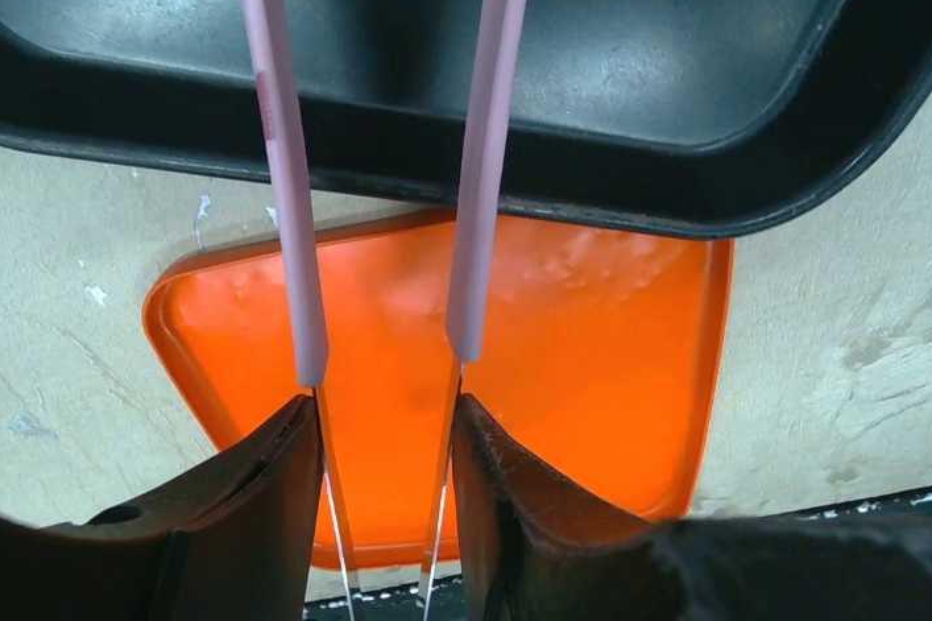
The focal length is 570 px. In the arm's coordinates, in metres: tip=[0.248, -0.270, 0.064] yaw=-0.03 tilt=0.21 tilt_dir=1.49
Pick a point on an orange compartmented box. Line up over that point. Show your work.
Orange compartmented box: pixel (592, 376)
Going straight down, the gripper lands at: (392, 301)
Error right in the image ≈ 0.073 m
Error up in the image ≈ -0.036 m
Image right, in the arm's axes = (cos(yaw), sin(yaw)) = (cos(-0.03), sin(-0.03)) = (1.000, -0.030)
Image up, in the arm's axes = (-sin(yaw), cos(yaw)) = (0.030, 1.000)
Move = error right · image right + error up · image up = 0.073 · (1.000, -0.030) + (-0.036) · (0.030, 1.000) = (0.072, -0.038) m
Goal = tip + move = (0.248, -0.270) + (0.072, -0.038) = (0.320, -0.308) m
Length of the move = √(0.072² + (-0.038)²) = 0.081 m
Lined up already (within 0.02 m)? 0.081 ≥ 0.02, so no
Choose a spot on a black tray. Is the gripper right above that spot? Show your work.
Black tray: pixel (713, 100)
Going straight down, the gripper lands at: (392, 301)
Error right in the image ≈ 0.087 m
Error up in the image ≈ 0.065 m
Image right, in the arm's axes = (cos(yaw), sin(yaw)) = (cos(-0.03), sin(-0.03)) = (1.000, -0.030)
Image up, in the arm's axes = (-sin(yaw), cos(yaw)) = (0.030, 1.000)
Move = error right · image right + error up · image up = 0.087 · (1.000, -0.030) + 0.065 · (0.030, 1.000) = (0.089, 0.062) m
Goal = tip + move = (0.248, -0.270) + (0.089, 0.062) = (0.337, -0.208) m
Length of the move = √(0.089² + 0.062²) = 0.108 m
Lined up (within 0.02 m)? 0.108 ≥ 0.02, so no
